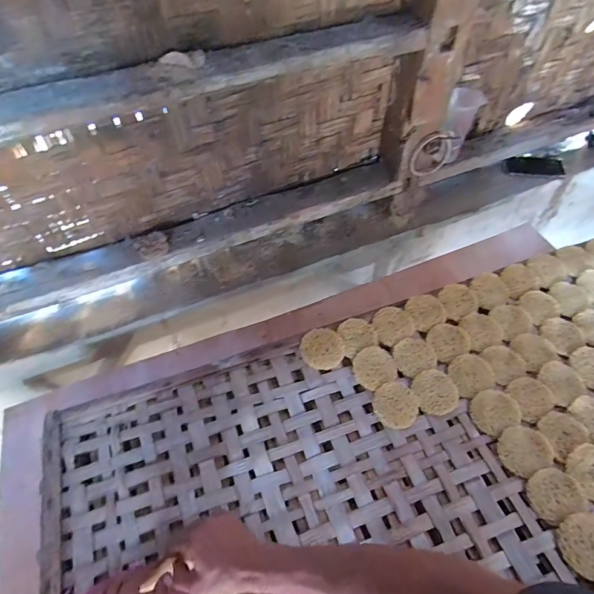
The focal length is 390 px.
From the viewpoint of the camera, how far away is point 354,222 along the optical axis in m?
0.91

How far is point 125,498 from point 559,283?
2.823 feet

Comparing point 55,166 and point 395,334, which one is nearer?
point 55,166

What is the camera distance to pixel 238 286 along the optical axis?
2.692ft

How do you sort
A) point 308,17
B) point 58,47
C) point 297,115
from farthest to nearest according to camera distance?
point 297,115, point 308,17, point 58,47

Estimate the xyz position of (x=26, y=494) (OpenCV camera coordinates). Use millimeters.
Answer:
(-447, 326, 642)

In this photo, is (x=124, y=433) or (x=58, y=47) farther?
(x=124, y=433)

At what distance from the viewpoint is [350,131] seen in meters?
0.78

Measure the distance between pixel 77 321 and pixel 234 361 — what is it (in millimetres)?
325

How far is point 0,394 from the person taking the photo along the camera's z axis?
2.561 feet

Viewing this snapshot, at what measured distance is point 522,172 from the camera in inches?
39.26

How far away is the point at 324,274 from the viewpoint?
90.1cm

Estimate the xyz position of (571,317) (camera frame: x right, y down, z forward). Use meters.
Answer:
(0.519, 0.038, 0.734)

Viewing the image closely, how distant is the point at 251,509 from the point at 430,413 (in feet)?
1.06

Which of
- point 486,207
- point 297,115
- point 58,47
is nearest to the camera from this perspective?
point 58,47

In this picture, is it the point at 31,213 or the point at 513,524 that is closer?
the point at 513,524

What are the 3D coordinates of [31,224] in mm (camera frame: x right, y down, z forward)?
(-442, -121, 648)

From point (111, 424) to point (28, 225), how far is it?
1.176 feet

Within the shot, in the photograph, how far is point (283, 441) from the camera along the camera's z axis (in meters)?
0.64

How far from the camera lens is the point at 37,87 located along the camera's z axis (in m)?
0.51

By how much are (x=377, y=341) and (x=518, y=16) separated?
66.2cm

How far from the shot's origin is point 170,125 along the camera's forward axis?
2.097ft

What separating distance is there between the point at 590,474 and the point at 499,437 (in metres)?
0.12
